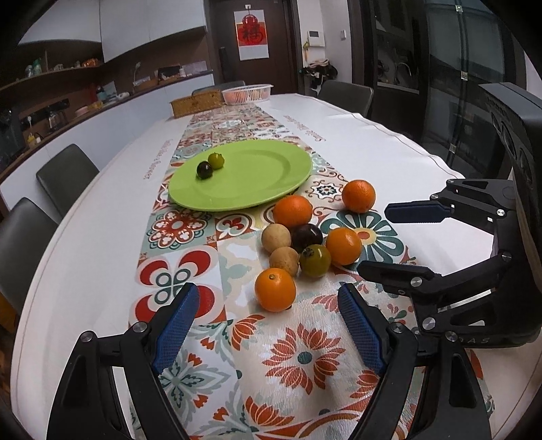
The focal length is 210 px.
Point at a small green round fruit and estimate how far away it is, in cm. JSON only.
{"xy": [315, 260], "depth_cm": 16.4}
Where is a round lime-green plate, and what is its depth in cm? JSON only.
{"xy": [260, 170], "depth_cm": 31.7}
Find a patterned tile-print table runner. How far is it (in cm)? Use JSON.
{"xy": [251, 372], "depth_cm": 12.3}
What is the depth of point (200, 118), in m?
0.739
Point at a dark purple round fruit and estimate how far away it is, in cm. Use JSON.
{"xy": [307, 234], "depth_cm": 18.5}
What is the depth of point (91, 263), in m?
0.211
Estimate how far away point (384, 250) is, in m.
0.189
